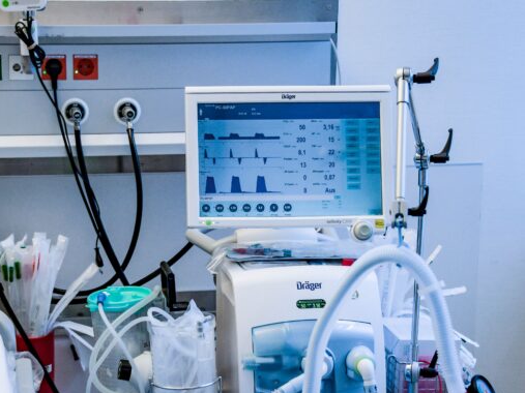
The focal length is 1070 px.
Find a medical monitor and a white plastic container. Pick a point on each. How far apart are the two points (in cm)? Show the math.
Medical monitor: pixel (287, 156), depth ≈ 225.0 cm
White plastic container: pixel (116, 355), depth ≈ 230.2 cm
Difference across the image ≈ 55.7 cm
Depth difference = 230.2 - 225.0 = 5.2 cm
Distance = sqrt(difference across the image^2 + depth difference^2) = sqrt(55.7^2 + 5.2^2) = 55.9 cm
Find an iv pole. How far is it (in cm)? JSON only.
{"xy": [423, 185], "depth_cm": 215.1}
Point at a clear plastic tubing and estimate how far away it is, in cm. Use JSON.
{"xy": [110, 346], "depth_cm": 219.1}
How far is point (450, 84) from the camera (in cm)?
278.4
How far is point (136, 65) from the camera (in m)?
2.609
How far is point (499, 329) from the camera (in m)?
2.843
